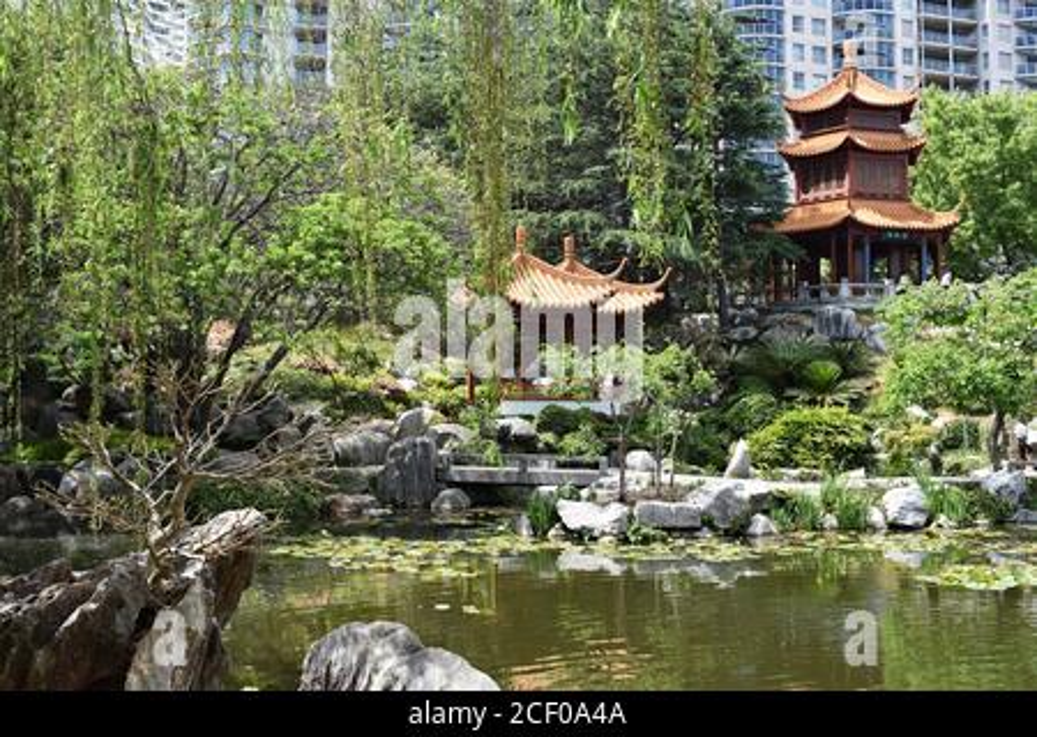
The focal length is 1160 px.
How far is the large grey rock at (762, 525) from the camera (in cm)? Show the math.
Opposite edges: (745, 530), (778, 530)
Real span ≈ 35.7 cm
Apparent span = 778 − 745 = 33 px
Distance from the camera = focal length × real span / apparent span = 1160 × 35.7 / 33 = 1254.9 cm
